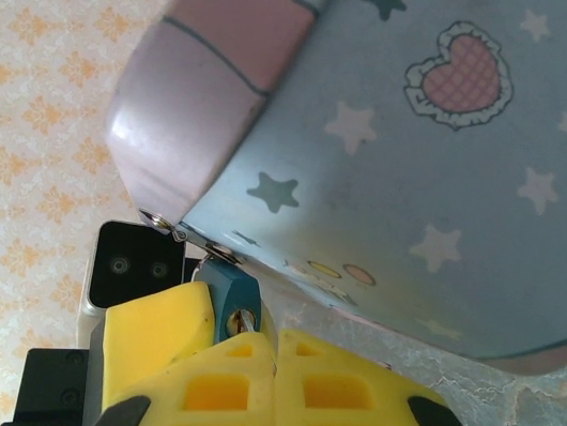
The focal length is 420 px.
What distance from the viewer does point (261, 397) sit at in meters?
0.065

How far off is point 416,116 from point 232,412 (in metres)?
0.051

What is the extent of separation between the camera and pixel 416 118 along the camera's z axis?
6.3cm

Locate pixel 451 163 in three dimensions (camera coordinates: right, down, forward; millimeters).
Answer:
(26, -8, 64)

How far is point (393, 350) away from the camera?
0.912 ft

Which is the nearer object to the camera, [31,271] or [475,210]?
[475,210]

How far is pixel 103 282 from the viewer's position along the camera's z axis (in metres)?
0.183

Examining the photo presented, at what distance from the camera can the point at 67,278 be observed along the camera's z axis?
0.656m

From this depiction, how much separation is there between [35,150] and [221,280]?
25.70 inches

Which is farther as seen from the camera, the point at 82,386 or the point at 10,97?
the point at 10,97

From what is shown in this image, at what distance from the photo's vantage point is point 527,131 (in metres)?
0.063

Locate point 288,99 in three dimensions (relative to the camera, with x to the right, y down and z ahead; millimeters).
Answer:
(1, -17, 61)

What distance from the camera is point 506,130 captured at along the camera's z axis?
6.3 cm

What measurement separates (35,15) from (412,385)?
78.0 cm

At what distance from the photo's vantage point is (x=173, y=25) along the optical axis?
0.057 m

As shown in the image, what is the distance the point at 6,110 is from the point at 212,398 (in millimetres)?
716
